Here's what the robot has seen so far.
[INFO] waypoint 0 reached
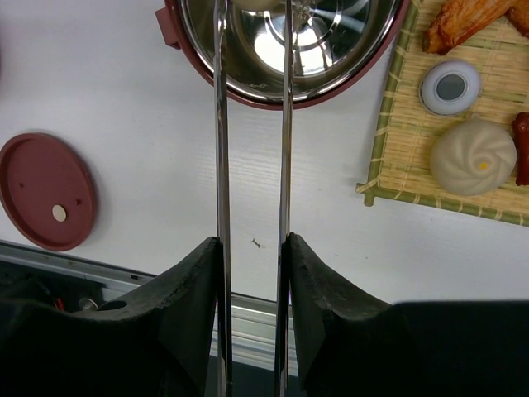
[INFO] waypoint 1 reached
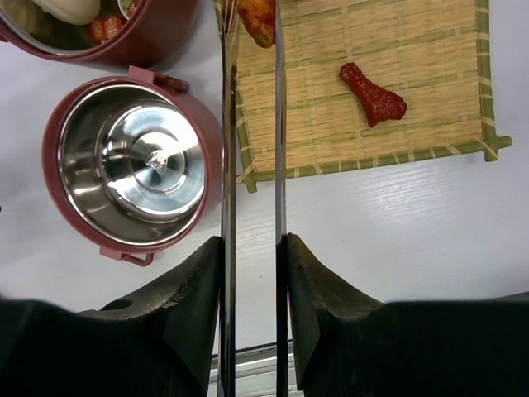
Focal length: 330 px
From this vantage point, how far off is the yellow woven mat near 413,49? 26.3cm.
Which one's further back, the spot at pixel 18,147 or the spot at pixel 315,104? The spot at pixel 18,147.
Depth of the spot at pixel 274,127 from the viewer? 29.0cm.
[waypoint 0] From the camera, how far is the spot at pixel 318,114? 29.1cm.
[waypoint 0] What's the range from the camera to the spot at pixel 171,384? 7.3cm.
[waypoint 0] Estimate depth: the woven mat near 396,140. 27.4cm.
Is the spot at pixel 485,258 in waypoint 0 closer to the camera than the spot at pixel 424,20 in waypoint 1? No.
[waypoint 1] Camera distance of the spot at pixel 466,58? 25.7cm.
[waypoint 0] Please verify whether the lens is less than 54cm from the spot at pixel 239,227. Yes.
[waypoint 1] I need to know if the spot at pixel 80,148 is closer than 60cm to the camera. Yes.
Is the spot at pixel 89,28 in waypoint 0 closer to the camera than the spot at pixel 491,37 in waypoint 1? No.
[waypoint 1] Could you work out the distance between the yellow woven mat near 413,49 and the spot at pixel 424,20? 2.3cm.
